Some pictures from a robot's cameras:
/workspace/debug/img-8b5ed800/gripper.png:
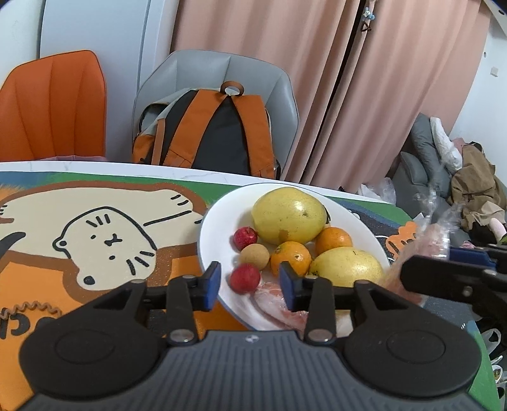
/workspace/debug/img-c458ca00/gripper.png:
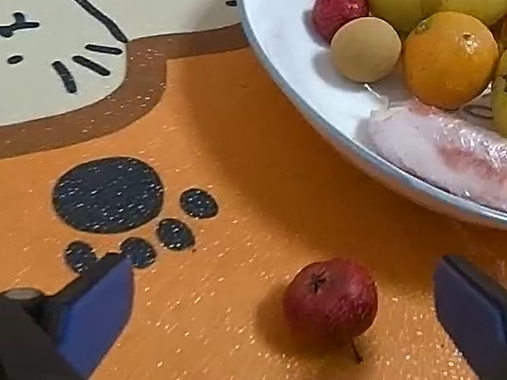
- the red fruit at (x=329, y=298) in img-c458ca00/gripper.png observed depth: 16.5 cm
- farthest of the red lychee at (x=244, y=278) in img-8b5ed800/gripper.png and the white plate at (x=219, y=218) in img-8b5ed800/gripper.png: the white plate
